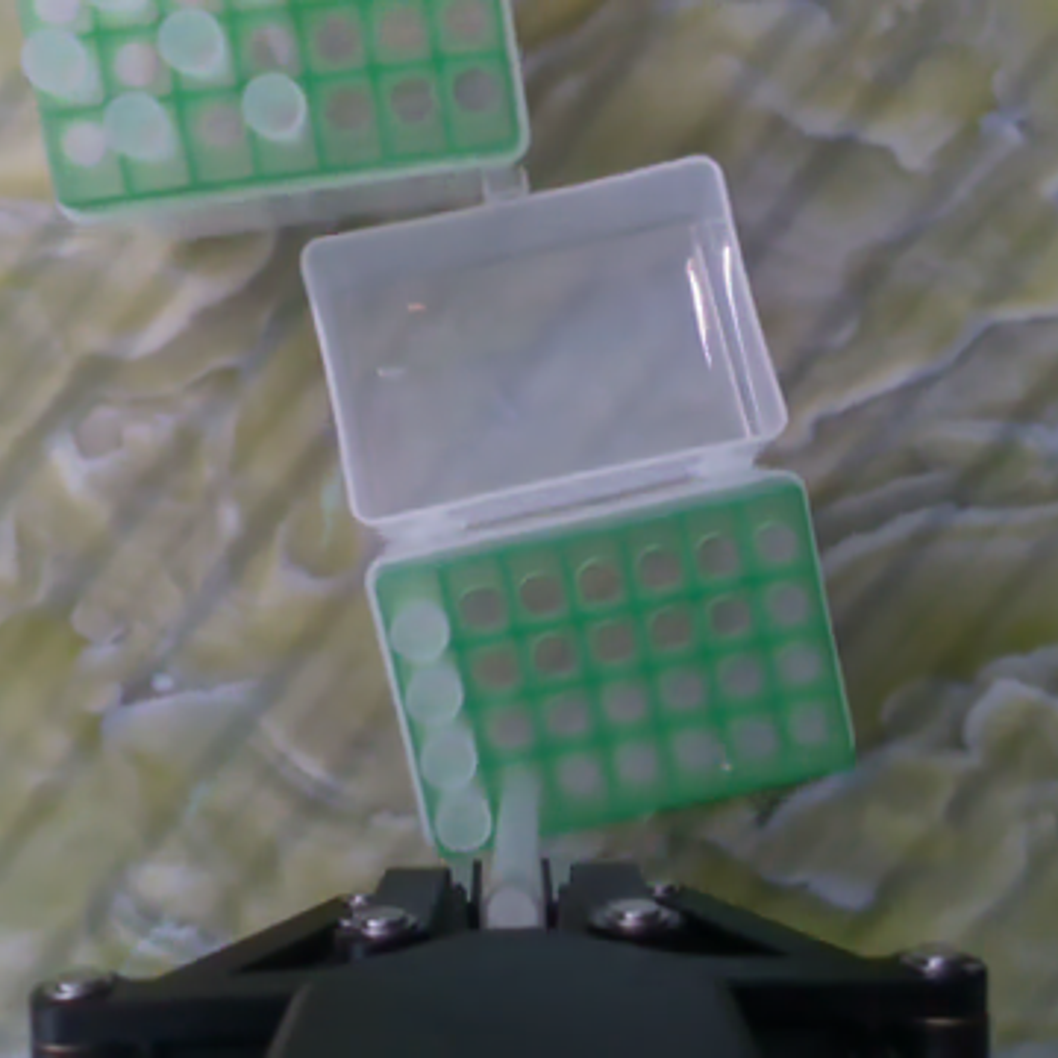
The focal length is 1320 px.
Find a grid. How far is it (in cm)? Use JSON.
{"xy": [210, 98], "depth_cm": 33.5}
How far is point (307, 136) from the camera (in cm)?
34.0
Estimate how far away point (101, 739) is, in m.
0.496
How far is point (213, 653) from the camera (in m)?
0.494
